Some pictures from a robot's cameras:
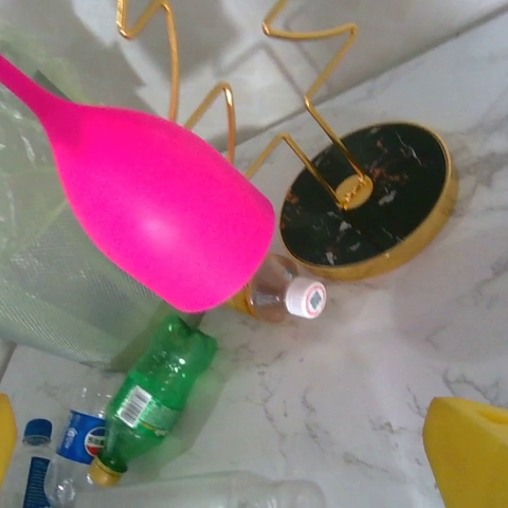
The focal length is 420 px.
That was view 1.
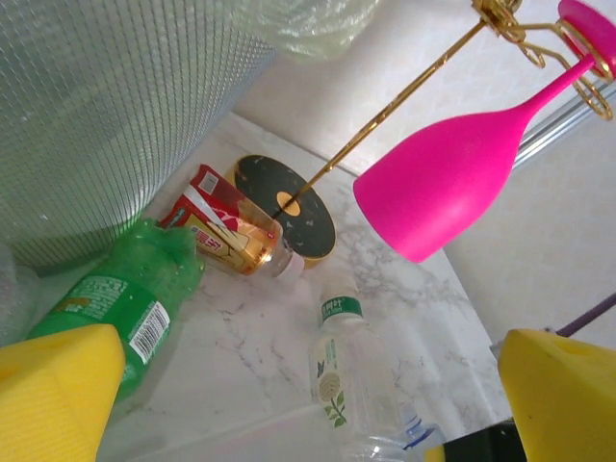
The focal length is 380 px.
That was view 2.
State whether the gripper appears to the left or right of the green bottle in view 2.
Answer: Right.
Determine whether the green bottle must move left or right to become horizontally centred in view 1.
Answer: Right.
